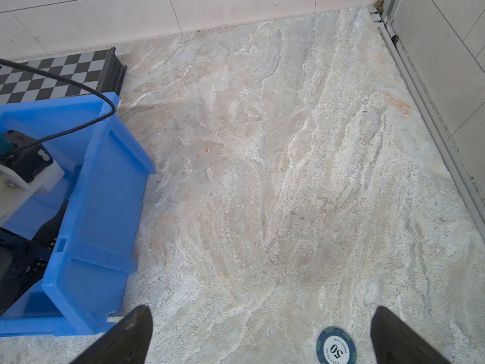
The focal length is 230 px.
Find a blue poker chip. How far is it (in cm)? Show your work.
Position in the image: (334, 346)
Endpoints: (318, 359), (353, 343)
Apparent span = sqrt((353 - 318)**2 + (359 - 343)**2) = 38 px
Real span ~ 4.0 cm
Depth = focal length * real span / apparent span = 230 * 4.0 / 38 = 24.2 cm
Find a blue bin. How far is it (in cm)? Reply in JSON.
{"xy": [67, 305], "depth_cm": 19.9}
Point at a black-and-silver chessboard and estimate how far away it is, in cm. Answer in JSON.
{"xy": [10, 85], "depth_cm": 42.7}
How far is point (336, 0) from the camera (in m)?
0.48
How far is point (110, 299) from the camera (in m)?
0.26
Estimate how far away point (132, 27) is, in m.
0.49
